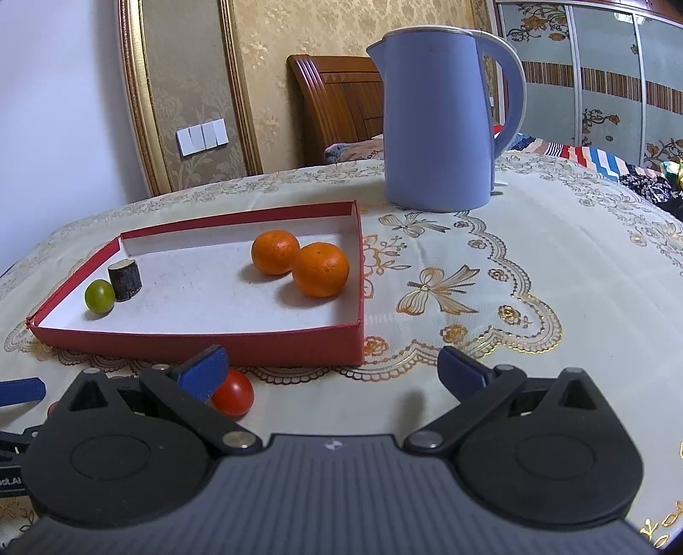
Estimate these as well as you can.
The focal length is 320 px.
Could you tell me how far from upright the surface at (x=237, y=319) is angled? roughly 89 deg
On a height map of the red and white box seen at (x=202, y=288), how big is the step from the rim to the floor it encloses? roughly 3.2 centimeters
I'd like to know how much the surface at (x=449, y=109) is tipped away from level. roughly 83 deg
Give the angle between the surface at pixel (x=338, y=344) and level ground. roughly 87 deg
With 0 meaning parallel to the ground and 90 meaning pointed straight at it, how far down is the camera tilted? roughly 33 deg
